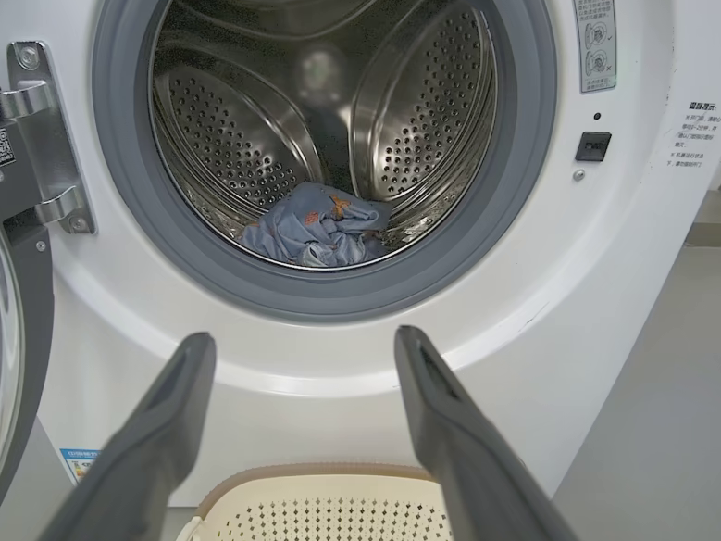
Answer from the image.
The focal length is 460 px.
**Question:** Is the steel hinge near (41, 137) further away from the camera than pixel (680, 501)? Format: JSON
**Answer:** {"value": false}

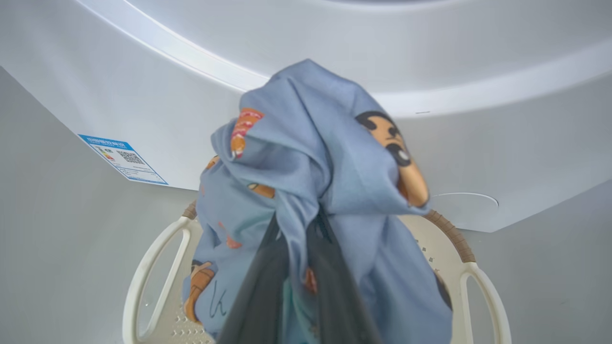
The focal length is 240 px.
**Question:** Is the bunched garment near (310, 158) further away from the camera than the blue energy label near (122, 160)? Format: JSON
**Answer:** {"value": false}

